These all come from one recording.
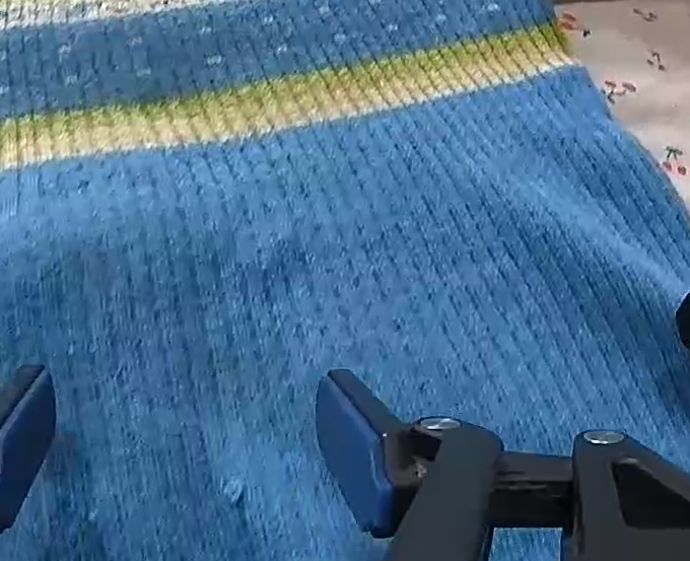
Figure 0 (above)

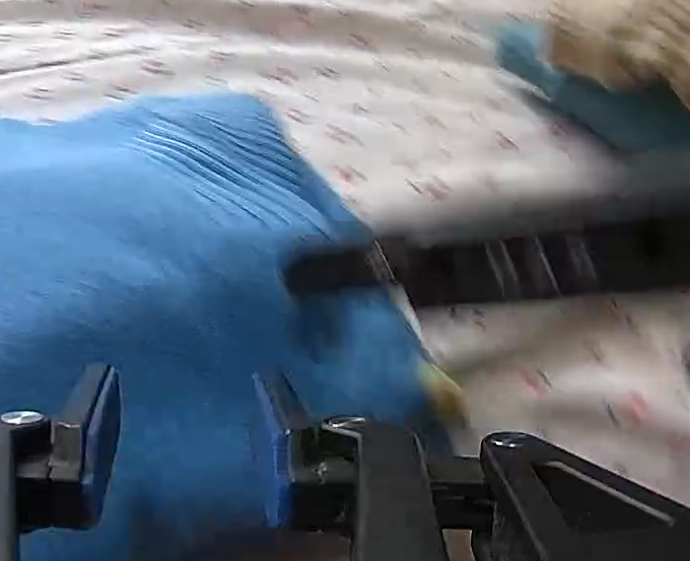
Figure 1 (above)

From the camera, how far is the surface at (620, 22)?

approximately 37.7 centimetres

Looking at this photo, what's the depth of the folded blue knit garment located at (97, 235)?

approximately 24.9 centimetres

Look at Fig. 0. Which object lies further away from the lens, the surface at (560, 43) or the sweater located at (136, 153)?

the surface at (560, 43)

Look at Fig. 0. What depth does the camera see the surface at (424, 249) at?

approximately 22.2 centimetres

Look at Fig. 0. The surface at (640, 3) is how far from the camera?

approximately 32.8 centimetres

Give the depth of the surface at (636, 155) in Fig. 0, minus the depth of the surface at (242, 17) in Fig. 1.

-29.8 centimetres

